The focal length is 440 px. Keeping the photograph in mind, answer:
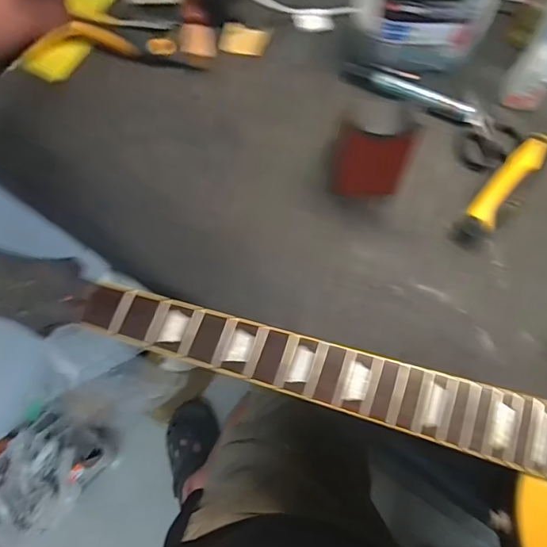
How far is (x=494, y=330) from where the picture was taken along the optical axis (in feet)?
1.251

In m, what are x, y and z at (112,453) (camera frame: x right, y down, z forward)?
(-0.370, 0.419, 1.003)

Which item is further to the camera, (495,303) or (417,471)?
(417,471)

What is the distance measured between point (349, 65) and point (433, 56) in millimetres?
85

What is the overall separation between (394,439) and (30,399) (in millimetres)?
840

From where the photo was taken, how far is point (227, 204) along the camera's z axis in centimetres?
45.1

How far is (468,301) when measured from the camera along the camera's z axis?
0.394 m

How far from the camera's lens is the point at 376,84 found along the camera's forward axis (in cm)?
48.8

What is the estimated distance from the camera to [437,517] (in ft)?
2.885

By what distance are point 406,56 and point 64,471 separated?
3.340 feet

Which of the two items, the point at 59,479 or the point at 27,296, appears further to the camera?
the point at 59,479

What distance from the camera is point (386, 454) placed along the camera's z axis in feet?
3.223

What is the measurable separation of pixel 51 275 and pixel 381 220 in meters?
0.317

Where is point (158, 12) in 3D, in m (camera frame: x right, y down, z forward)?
(-0.115, -0.266, 0.519)

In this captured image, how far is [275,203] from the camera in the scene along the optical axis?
1.477ft

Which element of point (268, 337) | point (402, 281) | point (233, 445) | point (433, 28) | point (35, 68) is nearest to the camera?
point (268, 337)

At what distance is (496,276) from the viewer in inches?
15.70

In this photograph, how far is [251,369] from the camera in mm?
349

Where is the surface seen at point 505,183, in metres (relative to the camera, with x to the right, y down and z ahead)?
(0.216, -0.082, 0.405)

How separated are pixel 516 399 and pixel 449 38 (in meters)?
0.357

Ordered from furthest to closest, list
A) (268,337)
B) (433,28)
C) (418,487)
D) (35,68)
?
(418,487)
(35,68)
(433,28)
(268,337)

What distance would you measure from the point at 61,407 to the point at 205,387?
33.3 centimetres

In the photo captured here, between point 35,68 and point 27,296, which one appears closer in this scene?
point 27,296
